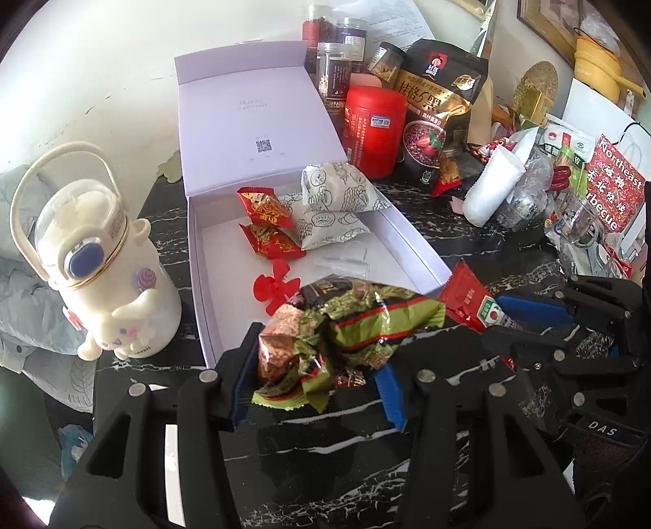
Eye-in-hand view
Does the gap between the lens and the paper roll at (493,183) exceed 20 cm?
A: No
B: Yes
B
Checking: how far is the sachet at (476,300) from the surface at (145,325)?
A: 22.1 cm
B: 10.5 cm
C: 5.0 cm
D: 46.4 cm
A
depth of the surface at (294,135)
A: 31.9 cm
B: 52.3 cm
A
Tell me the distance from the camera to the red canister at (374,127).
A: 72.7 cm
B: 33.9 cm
B
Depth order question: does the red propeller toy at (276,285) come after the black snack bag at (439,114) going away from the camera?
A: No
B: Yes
A
